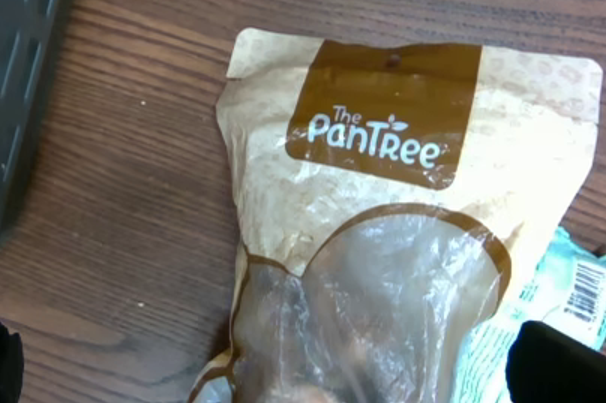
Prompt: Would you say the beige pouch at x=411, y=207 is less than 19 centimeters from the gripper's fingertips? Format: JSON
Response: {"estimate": true}

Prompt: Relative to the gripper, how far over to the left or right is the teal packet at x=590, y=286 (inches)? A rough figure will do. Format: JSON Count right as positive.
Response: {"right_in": 6}

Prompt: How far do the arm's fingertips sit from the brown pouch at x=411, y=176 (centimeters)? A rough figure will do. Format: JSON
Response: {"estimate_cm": 12}

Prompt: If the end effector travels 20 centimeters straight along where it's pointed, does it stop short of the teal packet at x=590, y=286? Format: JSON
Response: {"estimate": false}

